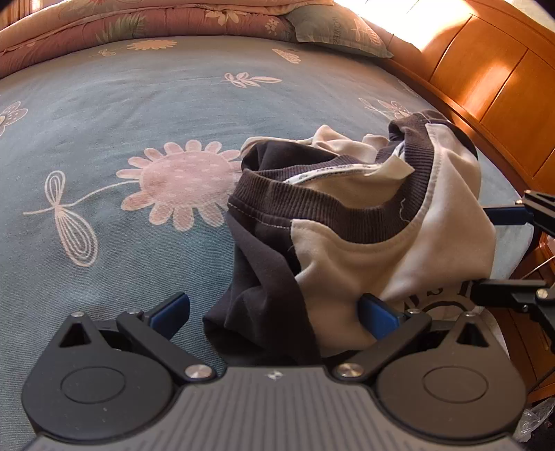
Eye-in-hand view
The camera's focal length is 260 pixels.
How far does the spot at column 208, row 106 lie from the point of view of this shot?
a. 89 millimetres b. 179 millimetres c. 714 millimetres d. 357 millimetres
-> d.
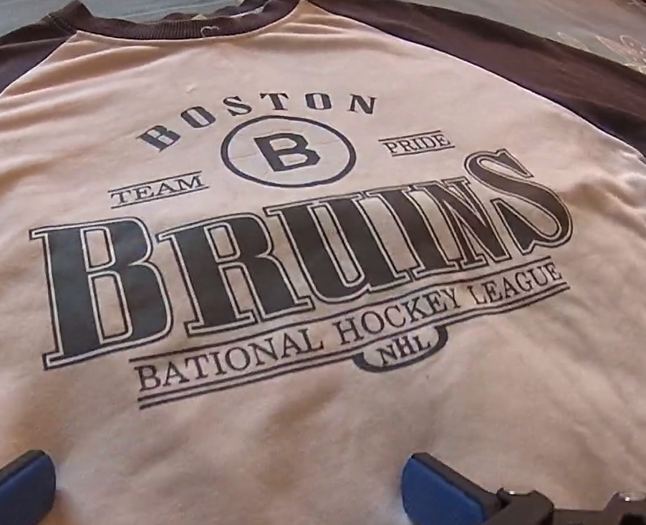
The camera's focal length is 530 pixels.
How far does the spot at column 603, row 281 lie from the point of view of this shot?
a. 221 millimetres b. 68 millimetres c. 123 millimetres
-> a.
